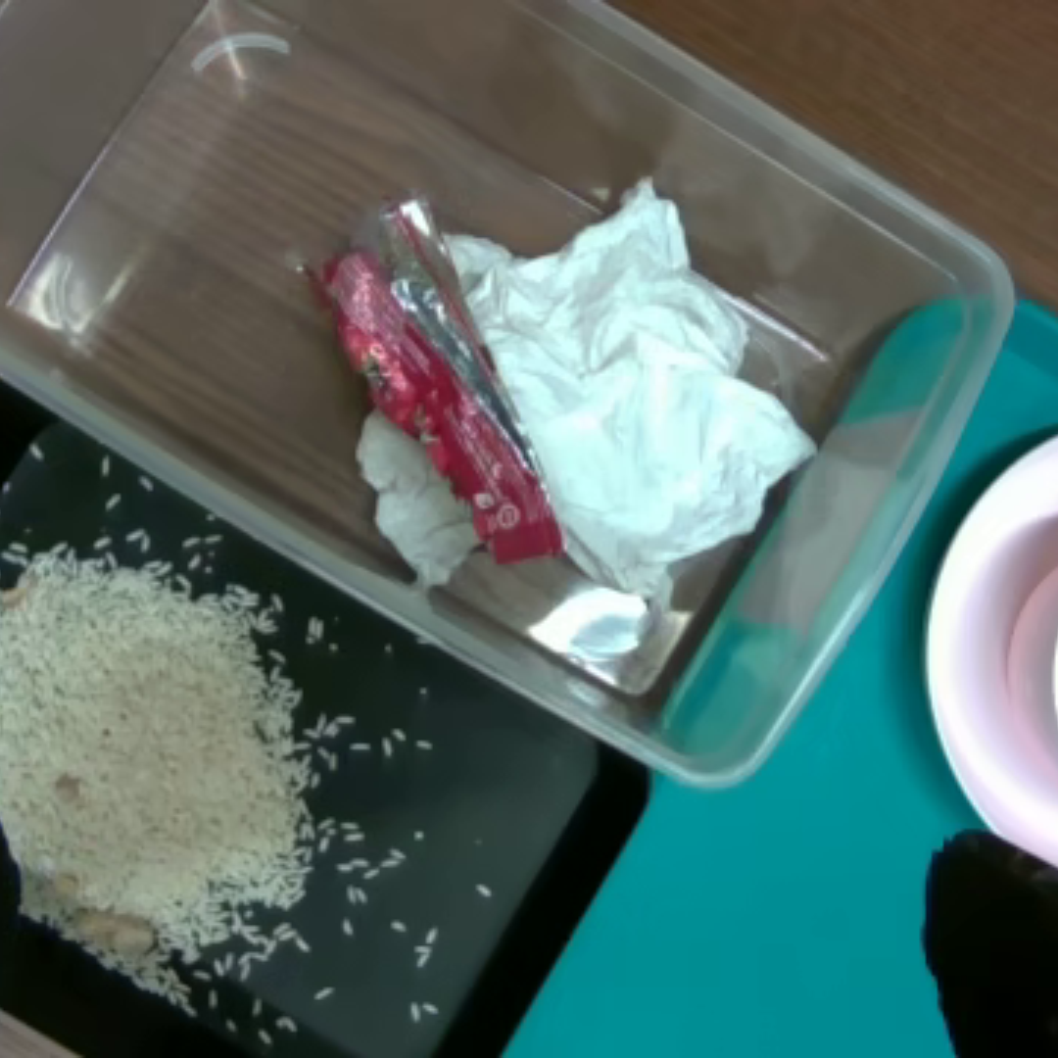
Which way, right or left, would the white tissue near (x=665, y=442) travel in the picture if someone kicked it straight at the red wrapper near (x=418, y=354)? left
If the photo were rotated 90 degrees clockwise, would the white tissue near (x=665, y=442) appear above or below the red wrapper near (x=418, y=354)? below
